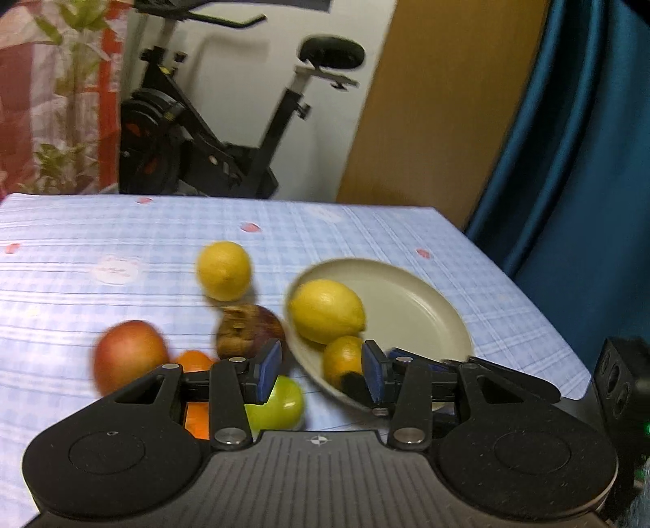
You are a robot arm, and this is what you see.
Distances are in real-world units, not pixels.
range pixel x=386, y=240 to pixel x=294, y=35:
40.6 in.
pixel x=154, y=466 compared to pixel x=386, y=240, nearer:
Pixel x=154, y=466.
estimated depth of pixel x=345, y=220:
19.5 in.
